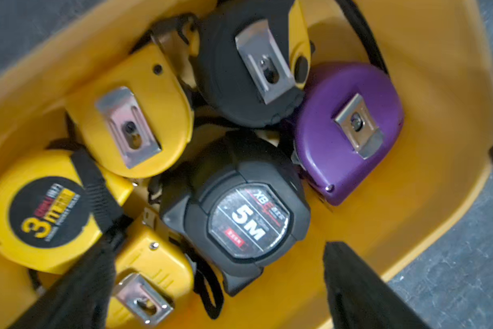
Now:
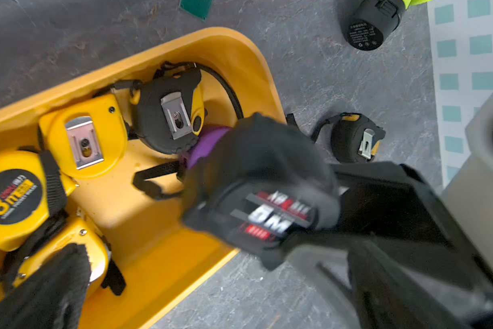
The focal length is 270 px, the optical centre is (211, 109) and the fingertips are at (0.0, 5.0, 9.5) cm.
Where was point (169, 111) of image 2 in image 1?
[252, 58]
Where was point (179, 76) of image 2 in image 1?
out of view
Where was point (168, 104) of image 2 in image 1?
[248, 46]
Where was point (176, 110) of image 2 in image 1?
[264, 54]
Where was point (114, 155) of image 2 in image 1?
[176, 139]
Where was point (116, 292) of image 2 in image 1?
[212, 314]
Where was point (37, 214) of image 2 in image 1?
[89, 231]
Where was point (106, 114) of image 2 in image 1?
[152, 78]
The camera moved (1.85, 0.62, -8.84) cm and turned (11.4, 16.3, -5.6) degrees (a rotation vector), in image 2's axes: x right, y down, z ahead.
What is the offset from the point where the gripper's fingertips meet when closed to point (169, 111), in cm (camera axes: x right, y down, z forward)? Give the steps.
Match in image 1: (252, 58)
Lens distortion: small
Without the rotation = (252, 58) rotated by (-11.4, -16.3, 5.6) degrees = (177, 113)
Shift in x = 177 - 169 = 8 px, too small to triangulate
Estimated depth: about 22.3 cm
Right of the camera = (x - centre x) * depth / focal length = (169 - 211) * 22.3 / 270 = -3.5 cm
Down from the camera = (y - centre y) * depth / focal length = (111 - 109) * 22.3 / 270 = 0.2 cm
Offset = (right, down, depth) - fingertips = (-3.5, 0.2, 22.3) - (0.0, 5.0, 9.5) = (-3.5, -4.8, 12.8) cm
Between the fingers? no
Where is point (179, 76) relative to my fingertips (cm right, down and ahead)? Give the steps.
Match in image 1: out of view, so can't triangulate
Estimated depth: about 23.7 cm
Right of the camera: about -2.8 cm
Down from the camera: about -2.7 cm
Offset = (right, down, depth) - fingertips = (-2.8, -2.7, 23.7) - (0.0, 5.0, 9.5) = (-2.8, -7.7, 14.2) cm
Between the fingers? no
